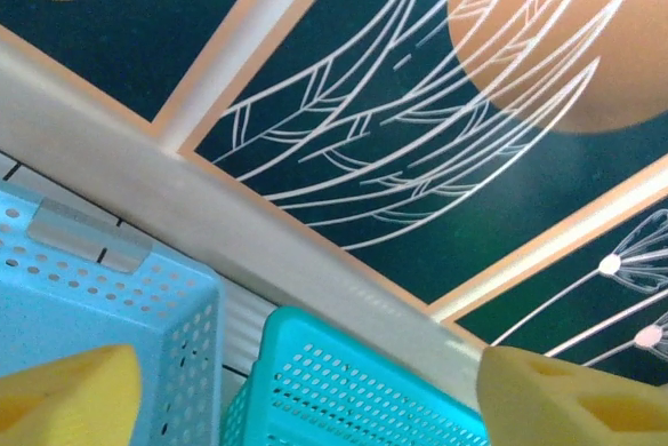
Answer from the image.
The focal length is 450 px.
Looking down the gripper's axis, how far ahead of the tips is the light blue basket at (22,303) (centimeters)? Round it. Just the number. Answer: 19
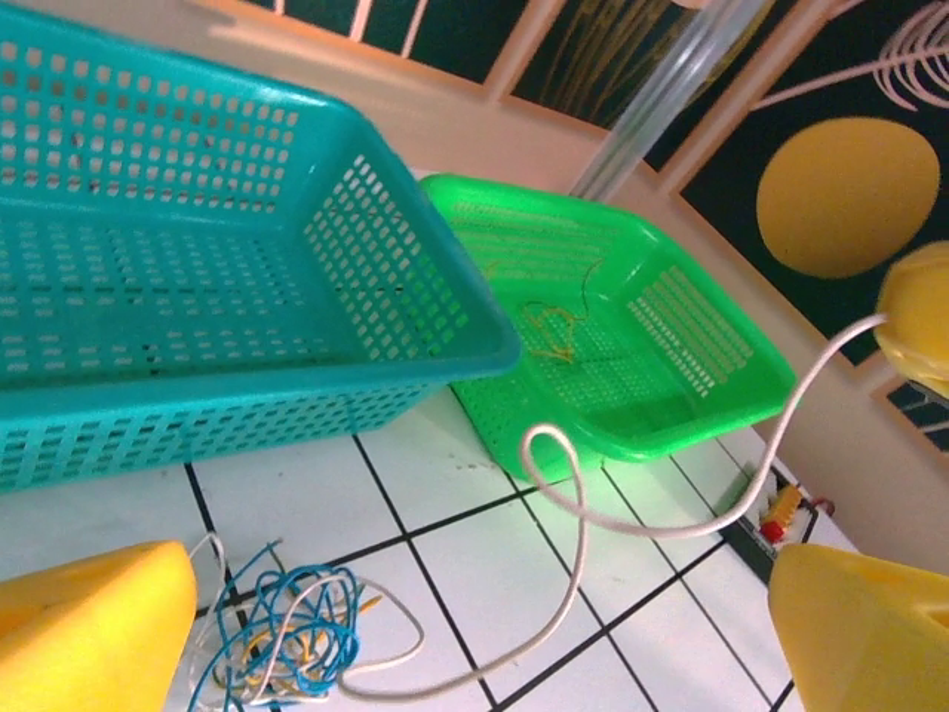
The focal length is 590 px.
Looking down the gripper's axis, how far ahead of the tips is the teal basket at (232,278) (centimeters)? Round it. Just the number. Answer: 31
